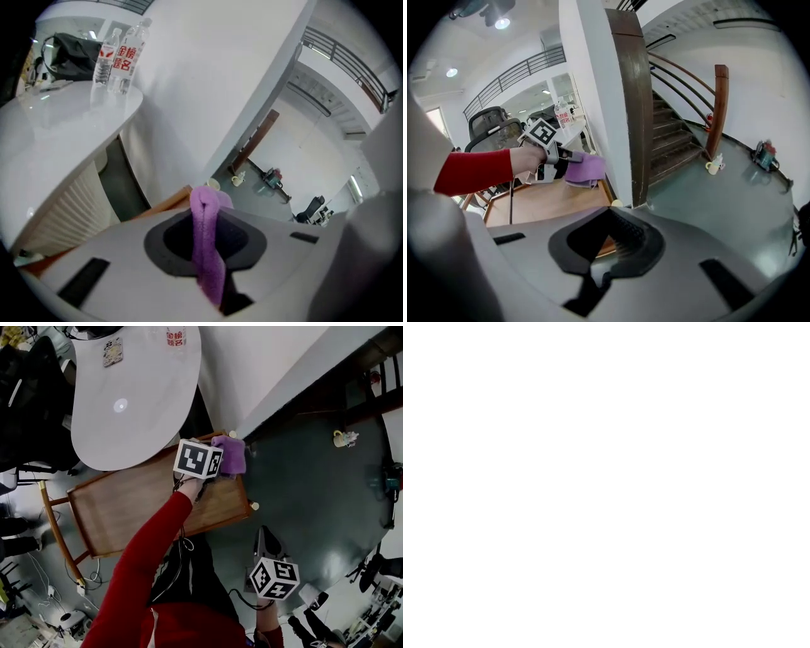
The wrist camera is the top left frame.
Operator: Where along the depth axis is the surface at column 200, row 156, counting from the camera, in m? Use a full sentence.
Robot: The depth of the surface at column 200, row 156 is 0.234 m.
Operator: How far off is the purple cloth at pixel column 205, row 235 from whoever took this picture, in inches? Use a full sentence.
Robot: Along the camera's viewing axis, the purple cloth at pixel column 205, row 235 is 3.4 in out.
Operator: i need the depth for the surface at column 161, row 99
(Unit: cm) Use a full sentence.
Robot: The surface at column 161, row 99 lies at roughly 29.7 cm from the camera.
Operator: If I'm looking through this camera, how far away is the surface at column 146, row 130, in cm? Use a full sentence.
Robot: In camera coordinates, the surface at column 146, row 130 has a depth of 40.4 cm.
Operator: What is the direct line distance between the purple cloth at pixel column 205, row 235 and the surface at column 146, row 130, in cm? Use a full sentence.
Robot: From the purple cloth at pixel column 205, row 235 to the surface at column 146, row 130 it is 47.2 cm.
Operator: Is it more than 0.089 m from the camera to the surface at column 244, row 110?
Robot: yes
